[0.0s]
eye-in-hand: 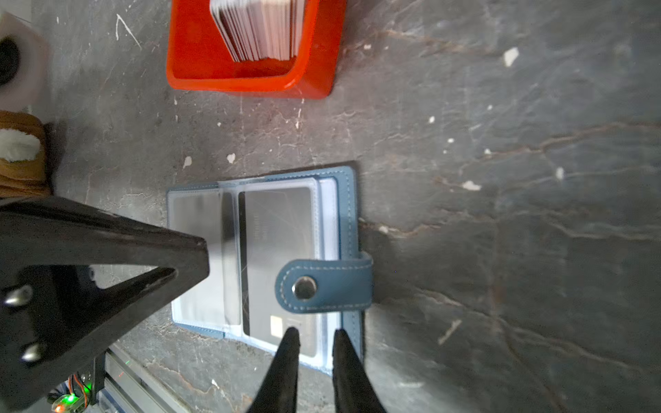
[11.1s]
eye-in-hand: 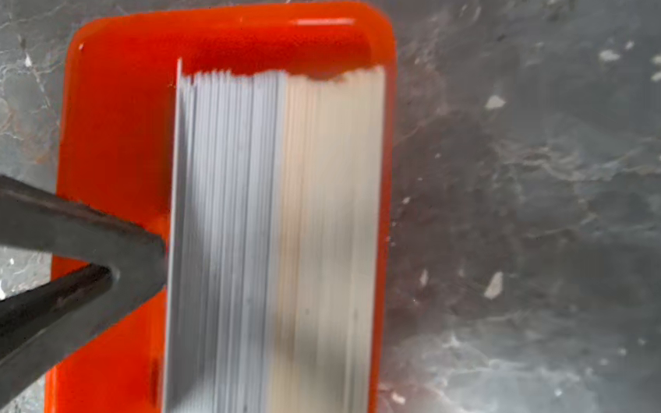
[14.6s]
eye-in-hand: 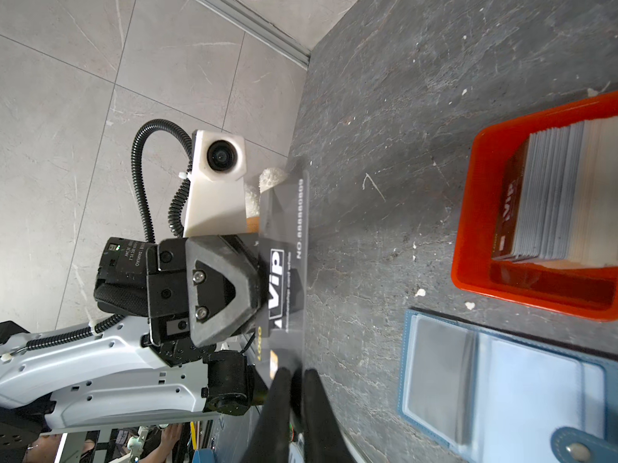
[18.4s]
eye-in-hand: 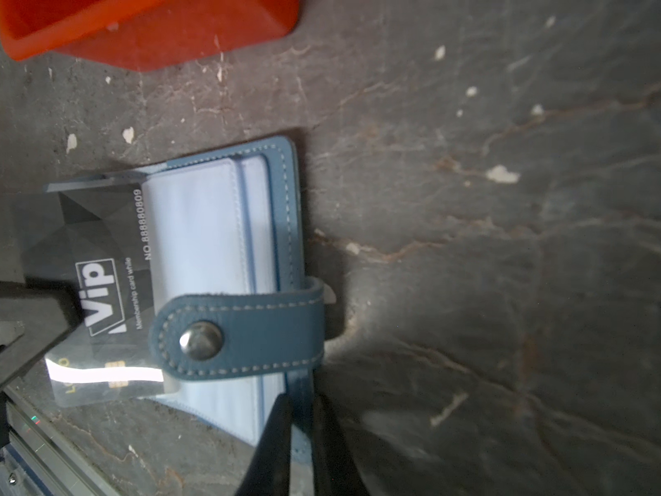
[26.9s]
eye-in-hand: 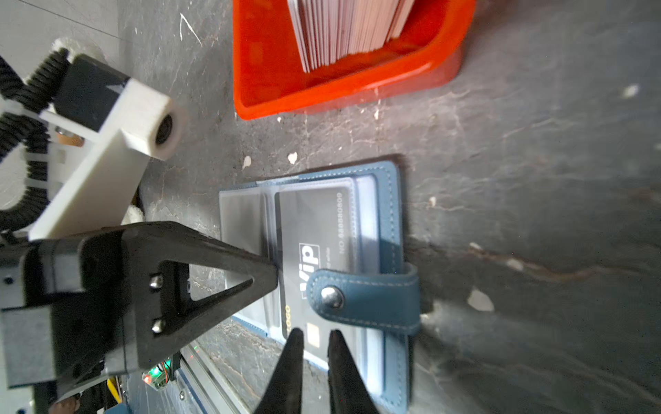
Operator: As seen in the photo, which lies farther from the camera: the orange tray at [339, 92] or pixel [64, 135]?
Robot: pixel [64, 135]
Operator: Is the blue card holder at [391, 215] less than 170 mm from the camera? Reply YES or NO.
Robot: YES
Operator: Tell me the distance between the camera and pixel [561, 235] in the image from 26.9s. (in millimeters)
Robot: 69
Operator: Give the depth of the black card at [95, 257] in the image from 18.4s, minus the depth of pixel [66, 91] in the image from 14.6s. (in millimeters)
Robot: -441
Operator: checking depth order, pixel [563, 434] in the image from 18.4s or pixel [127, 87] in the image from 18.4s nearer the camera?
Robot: pixel [563, 434] in the image from 18.4s
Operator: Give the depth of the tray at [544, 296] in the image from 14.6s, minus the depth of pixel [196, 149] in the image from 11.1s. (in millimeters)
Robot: 62
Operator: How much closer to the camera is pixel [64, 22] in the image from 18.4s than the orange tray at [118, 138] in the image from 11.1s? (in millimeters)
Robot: 88
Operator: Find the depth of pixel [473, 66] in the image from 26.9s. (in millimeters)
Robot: 81
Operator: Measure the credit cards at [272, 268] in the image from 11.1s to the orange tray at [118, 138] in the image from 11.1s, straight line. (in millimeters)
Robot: 70
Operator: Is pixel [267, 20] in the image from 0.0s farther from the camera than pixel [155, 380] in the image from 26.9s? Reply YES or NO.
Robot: NO
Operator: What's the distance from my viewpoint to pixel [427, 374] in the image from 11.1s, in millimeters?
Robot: 157
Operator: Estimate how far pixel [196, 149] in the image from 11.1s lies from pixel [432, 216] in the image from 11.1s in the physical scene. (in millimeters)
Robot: 69
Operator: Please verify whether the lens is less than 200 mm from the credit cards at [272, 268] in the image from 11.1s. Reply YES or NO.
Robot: YES
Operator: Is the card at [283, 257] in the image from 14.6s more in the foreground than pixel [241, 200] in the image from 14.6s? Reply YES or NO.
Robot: YES
